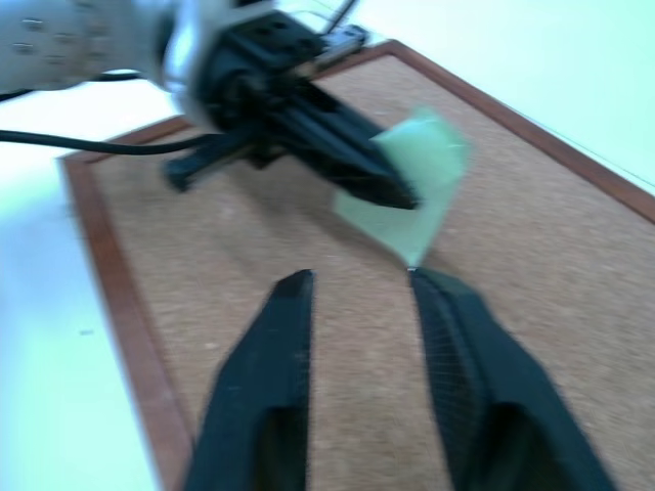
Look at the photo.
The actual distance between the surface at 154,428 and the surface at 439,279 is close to 137 millimeters.
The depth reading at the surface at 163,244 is 221 millimeters.
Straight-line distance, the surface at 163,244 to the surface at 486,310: 189 millimeters.
